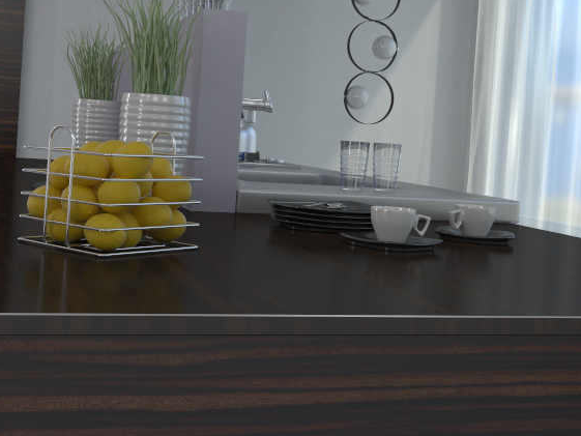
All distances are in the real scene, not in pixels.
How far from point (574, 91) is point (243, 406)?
16.7 ft

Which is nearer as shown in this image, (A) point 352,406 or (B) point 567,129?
(A) point 352,406

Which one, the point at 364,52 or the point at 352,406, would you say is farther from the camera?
the point at 364,52

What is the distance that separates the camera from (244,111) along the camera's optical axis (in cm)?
642

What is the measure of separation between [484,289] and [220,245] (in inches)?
17.4

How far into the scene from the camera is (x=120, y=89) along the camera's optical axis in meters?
3.19

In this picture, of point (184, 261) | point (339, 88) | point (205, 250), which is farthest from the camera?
point (339, 88)

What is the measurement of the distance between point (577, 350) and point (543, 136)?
5.08 metres

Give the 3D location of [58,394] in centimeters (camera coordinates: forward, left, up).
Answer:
(89, 22, -17)

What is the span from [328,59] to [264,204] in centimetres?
465

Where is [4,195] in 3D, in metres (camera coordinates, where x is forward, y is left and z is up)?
(2.09, 0.66, 0.05)

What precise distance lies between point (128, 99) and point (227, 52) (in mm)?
271

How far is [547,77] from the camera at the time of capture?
5.87m

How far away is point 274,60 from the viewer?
21.1 feet

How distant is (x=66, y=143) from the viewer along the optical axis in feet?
17.1

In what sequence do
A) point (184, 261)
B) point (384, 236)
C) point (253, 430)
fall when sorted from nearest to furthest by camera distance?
point (253, 430) < point (184, 261) < point (384, 236)

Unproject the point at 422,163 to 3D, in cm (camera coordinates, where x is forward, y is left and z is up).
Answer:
(689, -98, 41)

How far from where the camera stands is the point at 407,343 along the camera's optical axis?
1.00m

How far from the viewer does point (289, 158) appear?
21.5 feet

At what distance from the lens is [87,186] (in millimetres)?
1306

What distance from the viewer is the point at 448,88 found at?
22.6ft

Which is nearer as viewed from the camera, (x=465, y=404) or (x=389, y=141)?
(x=465, y=404)

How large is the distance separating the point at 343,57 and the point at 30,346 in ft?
19.4
